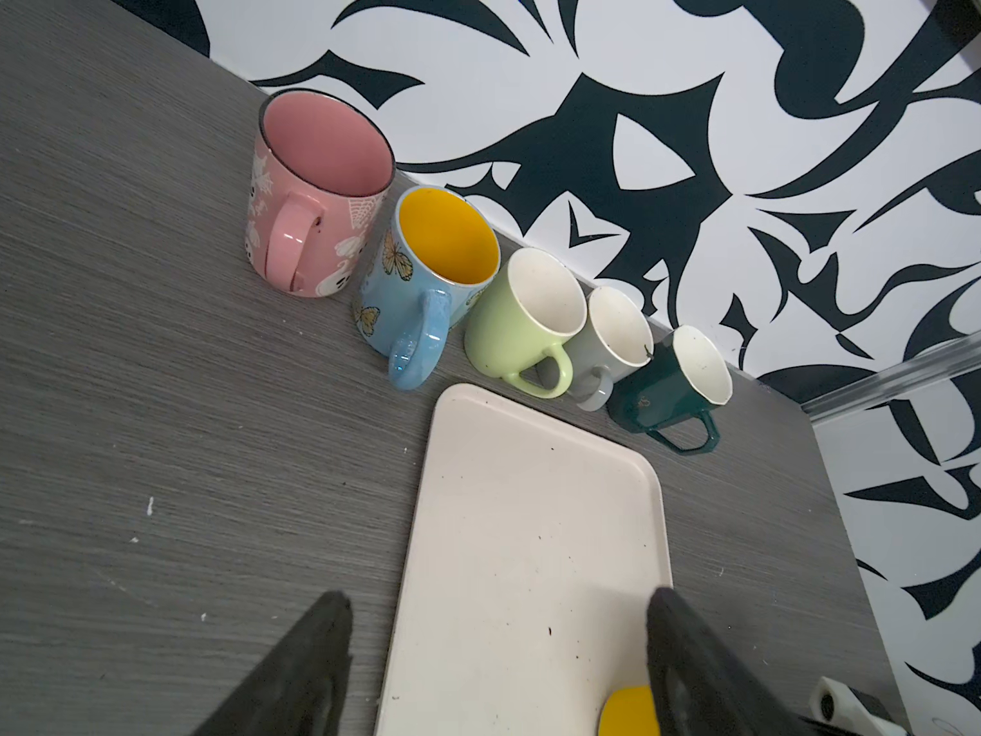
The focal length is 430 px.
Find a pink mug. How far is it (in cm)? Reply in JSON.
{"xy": [322, 165], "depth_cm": 33.3}
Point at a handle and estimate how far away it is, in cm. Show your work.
Pixel: (416, 349)
Endpoints: (396, 387), (448, 294)
Span in the image = sqrt((448 - 396)**2 + (387 - 294)**2) = 107 px
Actual span ~ 7.5 cm
Distance from the camera = focal length * actual span / span in the image = 430 * 7.5 / 107 = 30.1 cm
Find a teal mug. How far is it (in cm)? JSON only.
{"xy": [669, 393], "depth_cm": 42.6}
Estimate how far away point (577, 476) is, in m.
0.432
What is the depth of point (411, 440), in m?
0.357
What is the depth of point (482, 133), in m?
0.486
